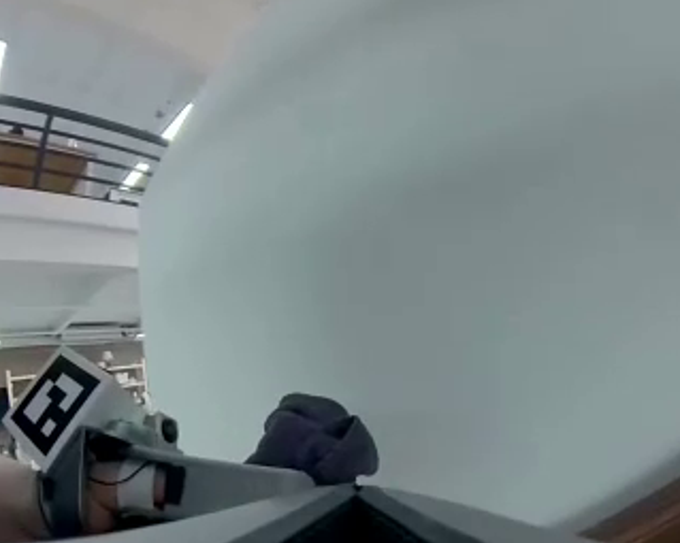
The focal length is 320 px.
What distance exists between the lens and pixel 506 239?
304 millimetres

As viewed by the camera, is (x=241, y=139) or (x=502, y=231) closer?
(x=502, y=231)

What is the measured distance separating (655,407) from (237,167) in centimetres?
70.0

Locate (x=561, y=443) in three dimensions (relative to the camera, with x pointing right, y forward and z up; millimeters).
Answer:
(216, 240, -161)

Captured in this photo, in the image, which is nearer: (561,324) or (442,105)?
(561,324)

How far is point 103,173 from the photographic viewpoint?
3.712 meters

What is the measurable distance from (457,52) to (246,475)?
479 millimetres

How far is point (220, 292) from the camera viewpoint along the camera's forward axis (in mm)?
599

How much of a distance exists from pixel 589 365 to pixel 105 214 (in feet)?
12.916

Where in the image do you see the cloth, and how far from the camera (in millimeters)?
(318, 435), 164 millimeters

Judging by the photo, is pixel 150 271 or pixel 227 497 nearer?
pixel 227 497

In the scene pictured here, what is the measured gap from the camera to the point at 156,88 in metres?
4.129

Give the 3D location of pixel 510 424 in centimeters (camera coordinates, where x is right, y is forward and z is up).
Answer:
(17.3, 27.4, -15.1)

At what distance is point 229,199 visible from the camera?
0.609 m

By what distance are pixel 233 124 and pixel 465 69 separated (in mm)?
459

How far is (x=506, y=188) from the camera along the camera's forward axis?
1.019 ft

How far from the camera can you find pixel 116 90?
12.610 feet

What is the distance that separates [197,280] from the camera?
664 millimetres
